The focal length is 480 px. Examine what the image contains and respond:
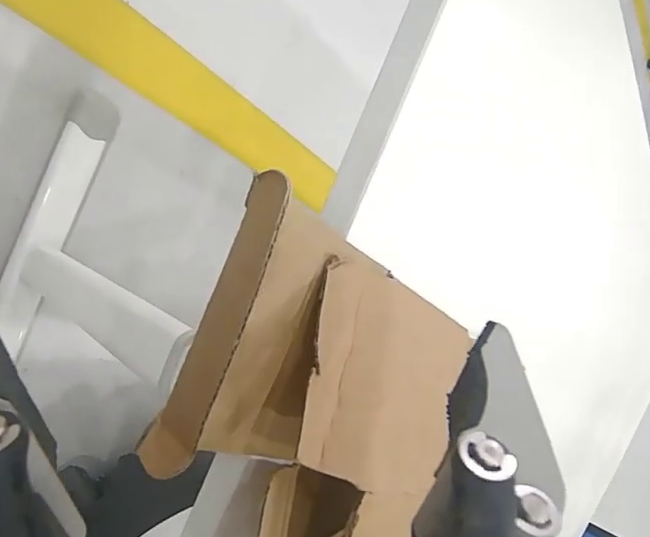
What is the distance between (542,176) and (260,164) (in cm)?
70.9

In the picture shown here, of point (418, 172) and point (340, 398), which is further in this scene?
point (418, 172)

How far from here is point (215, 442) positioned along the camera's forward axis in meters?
0.135

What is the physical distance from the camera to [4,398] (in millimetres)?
82

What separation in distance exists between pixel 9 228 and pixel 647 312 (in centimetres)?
82.8

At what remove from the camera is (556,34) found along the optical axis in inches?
9.17

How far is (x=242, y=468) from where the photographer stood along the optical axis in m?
0.151

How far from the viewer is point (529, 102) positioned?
0.752ft

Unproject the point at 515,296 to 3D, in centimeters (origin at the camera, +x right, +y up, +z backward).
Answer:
(10.4, -1.6, -28.1)

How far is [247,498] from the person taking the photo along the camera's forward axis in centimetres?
15.4

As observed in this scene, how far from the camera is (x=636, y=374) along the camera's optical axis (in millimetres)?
715

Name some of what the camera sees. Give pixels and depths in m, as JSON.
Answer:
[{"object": "carton", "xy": [333, 361], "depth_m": 0.154}]

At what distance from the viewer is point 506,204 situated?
23.9 cm

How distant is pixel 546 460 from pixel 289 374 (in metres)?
0.078

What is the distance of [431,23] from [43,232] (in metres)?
0.615

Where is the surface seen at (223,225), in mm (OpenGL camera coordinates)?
(-187, 80, -879)

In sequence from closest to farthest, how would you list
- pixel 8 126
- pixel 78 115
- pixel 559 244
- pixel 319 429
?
pixel 319 429 < pixel 559 244 < pixel 8 126 < pixel 78 115

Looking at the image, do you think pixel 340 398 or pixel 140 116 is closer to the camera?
pixel 340 398
